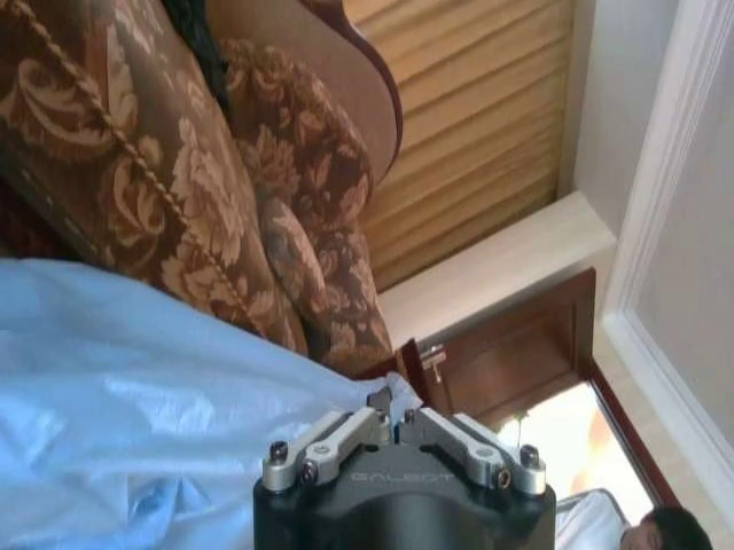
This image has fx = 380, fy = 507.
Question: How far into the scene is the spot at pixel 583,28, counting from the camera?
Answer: Its depth is about 249.6 cm.

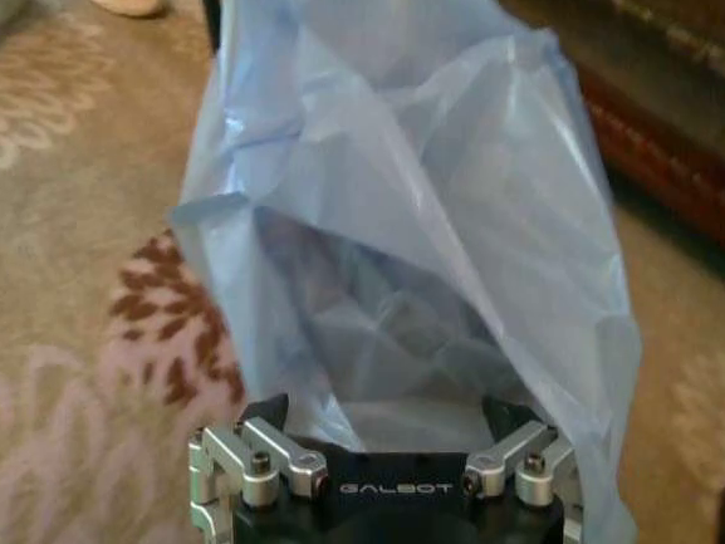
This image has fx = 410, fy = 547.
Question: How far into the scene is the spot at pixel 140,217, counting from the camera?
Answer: Its depth is about 52.5 cm.

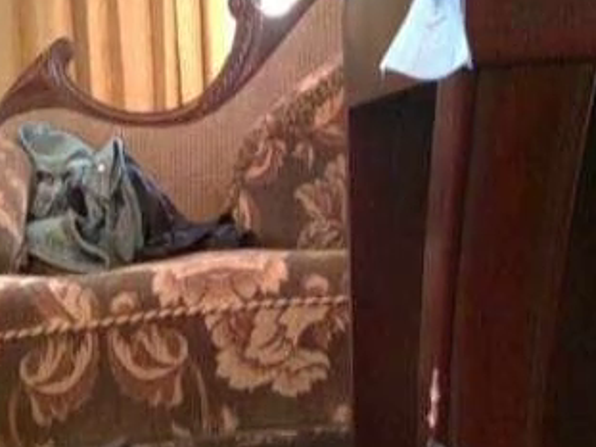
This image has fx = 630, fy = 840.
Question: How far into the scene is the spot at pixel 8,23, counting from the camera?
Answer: Its depth is about 247.7 cm.

